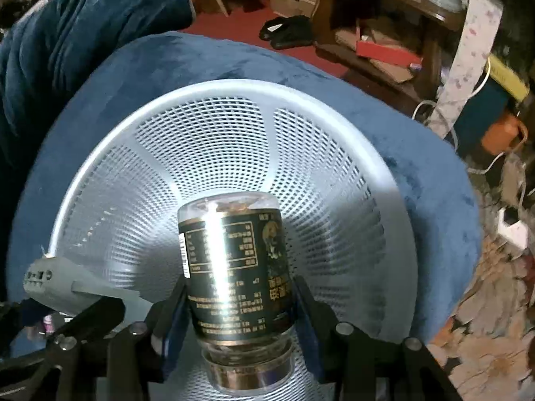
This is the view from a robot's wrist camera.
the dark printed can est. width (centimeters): 4.2
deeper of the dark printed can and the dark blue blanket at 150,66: dark blue blanket
